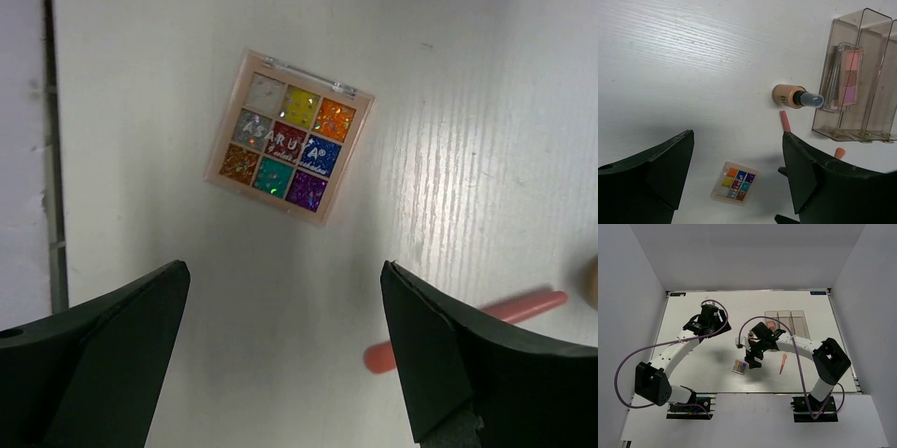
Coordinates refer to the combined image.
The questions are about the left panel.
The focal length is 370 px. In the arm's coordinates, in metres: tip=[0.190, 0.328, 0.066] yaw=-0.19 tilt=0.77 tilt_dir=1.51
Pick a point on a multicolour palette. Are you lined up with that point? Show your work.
Multicolour palette: pixel (289, 137)
Spot straight below the gripper: (299, 247)
Error right in the picture ≈ -0.005 m
Error up in the picture ≈ 0.058 m
Picture right, in the arm's axes = (cos(yaw), sin(yaw)) = (cos(-0.19), sin(-0.19)) = (0.982, -0.189)
Picture up, in the arm's axes = (-sin(yaw), cos(yaw)) = (0.189, 0.982)
Move = error right × picture right + error up × picture up = -0.005 × (0.982, -0.189) + 0.058 × (0.189, 0.982) = (0.006, 0.058) m
Goal = tip + move = (0.190, 0.328) + (0.006, 0.058) = (0.196, 0.386) m
Length of the move = √(0.006² + 0.058²) = 0.058 m
Lined up (within 0.02 m)? 0.058 ≥ 0.02, so no
